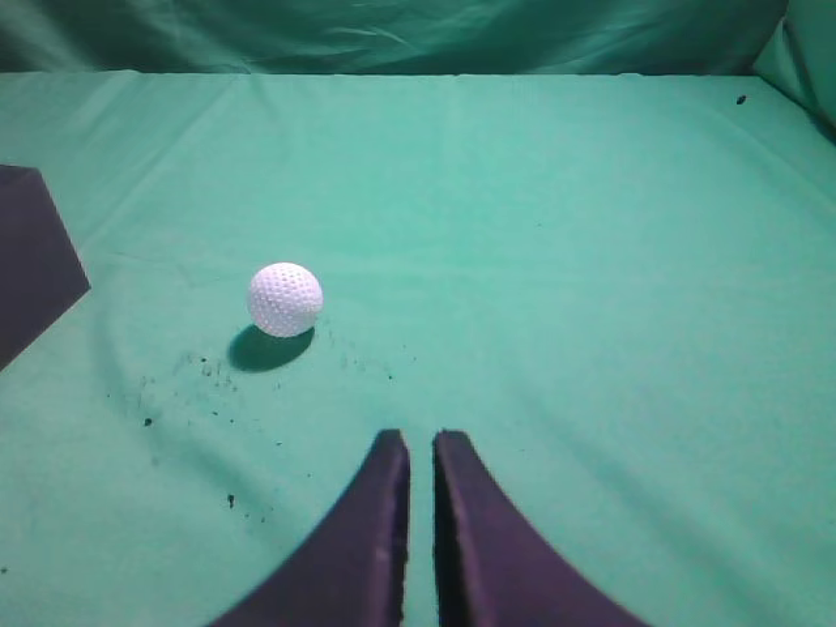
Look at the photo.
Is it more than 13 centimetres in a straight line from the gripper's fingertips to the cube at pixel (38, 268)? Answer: Yes.
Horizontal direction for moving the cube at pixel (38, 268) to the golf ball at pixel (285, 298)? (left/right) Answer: right
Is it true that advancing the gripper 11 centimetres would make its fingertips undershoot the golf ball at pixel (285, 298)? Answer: Yes.
